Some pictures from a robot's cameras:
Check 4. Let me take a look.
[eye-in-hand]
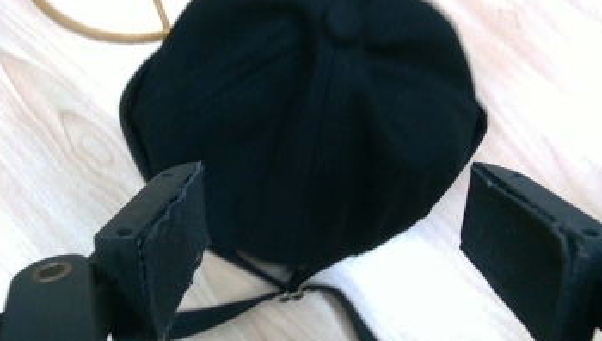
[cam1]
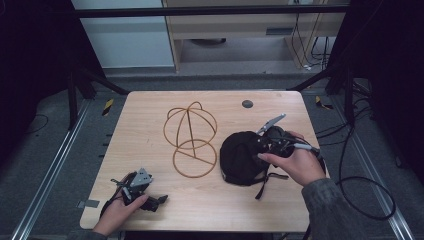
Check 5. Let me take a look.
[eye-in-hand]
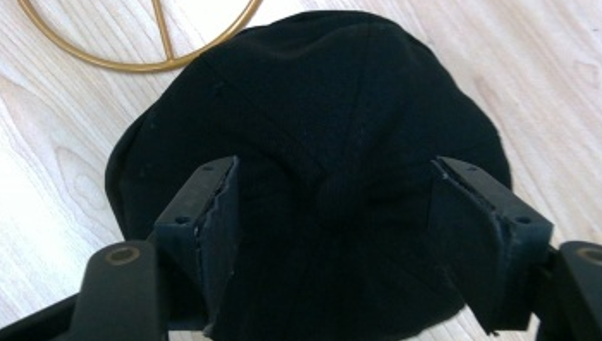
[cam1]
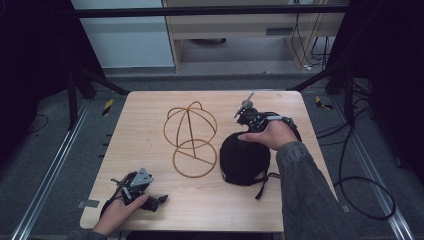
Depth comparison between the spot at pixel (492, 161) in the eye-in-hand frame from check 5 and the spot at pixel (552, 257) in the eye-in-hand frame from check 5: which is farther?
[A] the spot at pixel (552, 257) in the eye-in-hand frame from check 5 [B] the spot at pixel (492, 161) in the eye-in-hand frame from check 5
[B]
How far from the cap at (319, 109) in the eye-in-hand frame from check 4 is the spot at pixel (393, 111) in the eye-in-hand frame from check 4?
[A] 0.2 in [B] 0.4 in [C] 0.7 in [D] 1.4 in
[D]
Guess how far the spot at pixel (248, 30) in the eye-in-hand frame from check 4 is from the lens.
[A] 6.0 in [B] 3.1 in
[A]
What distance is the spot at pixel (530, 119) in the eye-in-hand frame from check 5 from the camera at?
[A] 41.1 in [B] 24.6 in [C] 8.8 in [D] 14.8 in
[C]
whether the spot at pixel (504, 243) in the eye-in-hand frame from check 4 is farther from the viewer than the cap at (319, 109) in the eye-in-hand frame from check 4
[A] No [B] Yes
[A]
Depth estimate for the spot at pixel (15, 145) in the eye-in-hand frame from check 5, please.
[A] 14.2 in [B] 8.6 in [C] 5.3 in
[B]
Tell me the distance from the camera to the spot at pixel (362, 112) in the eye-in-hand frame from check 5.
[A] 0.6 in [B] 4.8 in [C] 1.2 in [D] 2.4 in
[B]
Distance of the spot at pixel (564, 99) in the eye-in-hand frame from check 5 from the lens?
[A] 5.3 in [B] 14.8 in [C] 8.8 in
[C]
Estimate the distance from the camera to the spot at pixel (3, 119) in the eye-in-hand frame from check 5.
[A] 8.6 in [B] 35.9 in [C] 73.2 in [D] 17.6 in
[A]
